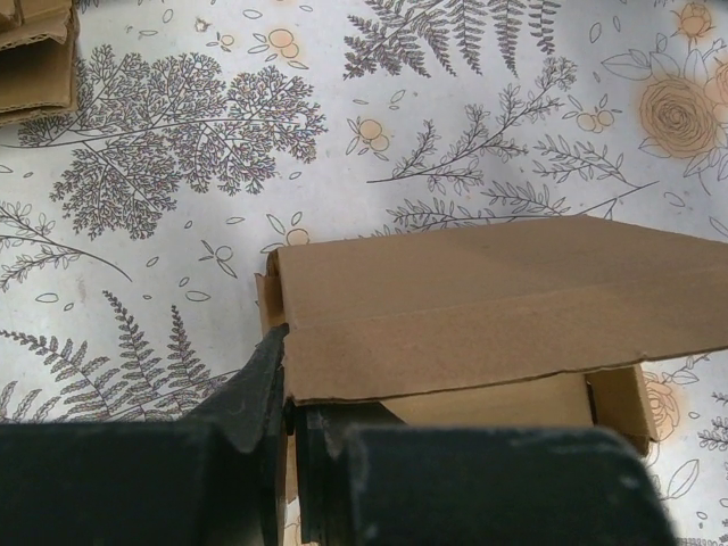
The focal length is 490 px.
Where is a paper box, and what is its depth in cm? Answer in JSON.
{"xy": [489, 324], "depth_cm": 10.0}
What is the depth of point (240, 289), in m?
0.203
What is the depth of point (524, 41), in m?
0.236
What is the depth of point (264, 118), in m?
0.218
